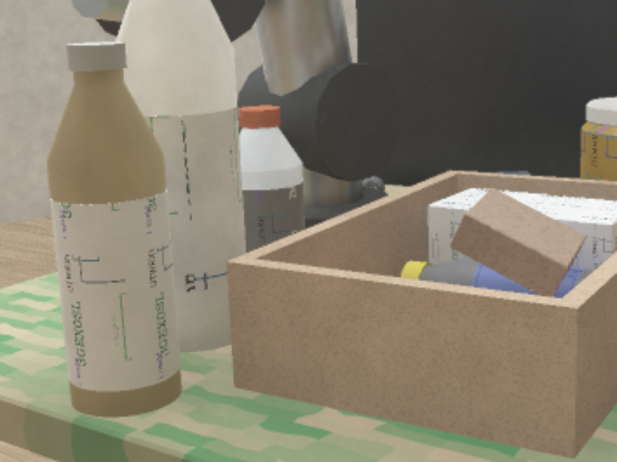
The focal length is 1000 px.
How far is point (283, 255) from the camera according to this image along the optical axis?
589 millimetres

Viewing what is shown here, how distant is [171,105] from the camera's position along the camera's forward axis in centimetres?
60.2

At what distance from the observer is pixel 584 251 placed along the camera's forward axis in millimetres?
634

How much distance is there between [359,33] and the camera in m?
1.170

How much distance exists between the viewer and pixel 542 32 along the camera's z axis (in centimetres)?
103.5

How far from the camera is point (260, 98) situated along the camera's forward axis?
881mm

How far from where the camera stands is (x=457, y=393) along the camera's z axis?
499 mm

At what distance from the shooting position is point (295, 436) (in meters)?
0.511

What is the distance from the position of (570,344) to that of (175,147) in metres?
0.270

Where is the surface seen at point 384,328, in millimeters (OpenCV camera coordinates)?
(39, 50, 514)

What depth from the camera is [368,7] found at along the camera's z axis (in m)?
1.156

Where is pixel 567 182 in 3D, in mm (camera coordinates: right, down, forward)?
(193, -36, 744)

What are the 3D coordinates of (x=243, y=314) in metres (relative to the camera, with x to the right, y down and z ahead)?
(-0.037, 0.047, 0.563)

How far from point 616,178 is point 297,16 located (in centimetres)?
29.0
